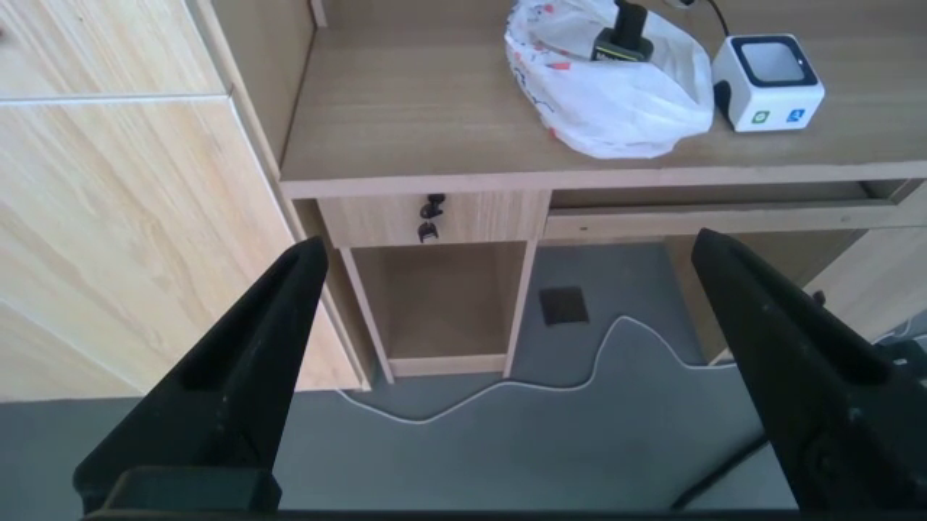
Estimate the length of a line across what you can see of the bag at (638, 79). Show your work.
Actual span: about 24.4 cm
Edge pixels: (516, 79), (710, 79)
Span in pixels = 710 - 516 = 194 px
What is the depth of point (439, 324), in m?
1.064
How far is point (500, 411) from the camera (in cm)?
109.2
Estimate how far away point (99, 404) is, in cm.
106.6
